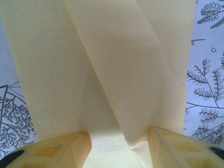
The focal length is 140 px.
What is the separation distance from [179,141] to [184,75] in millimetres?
42

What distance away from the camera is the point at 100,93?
0.081 meters

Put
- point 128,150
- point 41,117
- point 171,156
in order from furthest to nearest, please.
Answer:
point 128,150 > point 41,117 > point 171,156

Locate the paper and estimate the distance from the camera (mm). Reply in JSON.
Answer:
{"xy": [120, 148], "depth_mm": 98}

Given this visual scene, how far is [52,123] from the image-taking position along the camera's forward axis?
0.081m

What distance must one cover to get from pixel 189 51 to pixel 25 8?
0.299 feet

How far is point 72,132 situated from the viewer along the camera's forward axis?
85 mm

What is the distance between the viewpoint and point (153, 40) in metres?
0.077

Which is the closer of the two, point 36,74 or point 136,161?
point 36,74

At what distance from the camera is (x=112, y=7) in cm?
6.7

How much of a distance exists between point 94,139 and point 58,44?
0.063m

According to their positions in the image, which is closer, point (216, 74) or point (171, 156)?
point (171, 156)

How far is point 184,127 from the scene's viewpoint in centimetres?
10.4

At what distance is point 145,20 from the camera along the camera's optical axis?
7.3cm

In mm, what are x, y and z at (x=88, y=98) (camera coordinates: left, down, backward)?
(14, 8, -81)

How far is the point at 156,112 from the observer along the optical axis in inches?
3.67

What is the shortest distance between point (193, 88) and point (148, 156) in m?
0.061

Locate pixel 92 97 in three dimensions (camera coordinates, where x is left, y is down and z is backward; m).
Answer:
(0.012, 0.008, -0.081)
